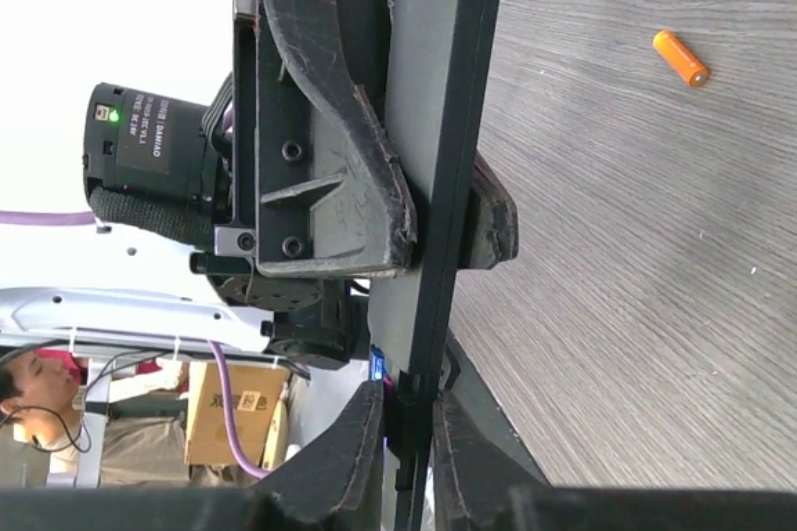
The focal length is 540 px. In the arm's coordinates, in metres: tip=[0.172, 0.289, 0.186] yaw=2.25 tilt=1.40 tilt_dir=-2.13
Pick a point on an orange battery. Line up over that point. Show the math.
Orange battery: at (674, 53)
Where the gripper would land: (777, 435)
Gap right in the image ≈ -0.003 m
Gap up in the image ≈ 0.199 m
Image right, in the arm's axes = (cos(yaw), sin(yaw)) = (cos(2.25), sin(2.25)) = (-0.628, 0.778)
Image up, in the arm's axes = (-sin(yaw), cos(yaw)) = (-0.778, -0.628)
Move = gap right * image right + gap up * image up = -0.003 * (-0.628, 0.778) + 0.199 * (-0.778, -0.628) = (-0.153, -0.127) m
New position = tip + move = (0.172, 0.289) + (-0.153, -0.127) = (0.019, 0.162) m
Distance to move = sqrt((-0.153)^2 + (-0.127)^2) = 0.199 m
Lined up to begin with (within 0.02 m)? 0.199 >= 0.02, so no
